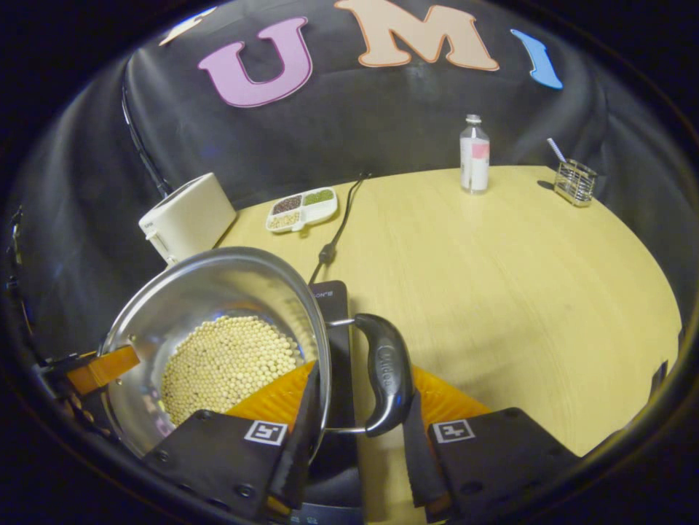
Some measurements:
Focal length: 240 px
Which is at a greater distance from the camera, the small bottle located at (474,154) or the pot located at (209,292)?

The small bottle.

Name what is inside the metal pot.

Pale round beans

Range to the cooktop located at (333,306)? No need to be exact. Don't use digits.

Twenty-three centimetres.

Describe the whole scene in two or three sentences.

A gripper with orange fingers is at the handle of a shiny metal pot holding pale round beans, above a light wooden table. Farther back on the table are a white toaster-like appliance, a divided white tray of beans or grains, a clear bottle with a pink and white label, and a small wire holder. Large colored letters hang on a black backdrop behind the table.

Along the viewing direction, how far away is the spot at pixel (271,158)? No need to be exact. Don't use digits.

Fifty-six centimetres.

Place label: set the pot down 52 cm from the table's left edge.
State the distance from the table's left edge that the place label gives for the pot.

52 cm

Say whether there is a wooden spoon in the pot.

No, there is no wooden spoon in the pot.

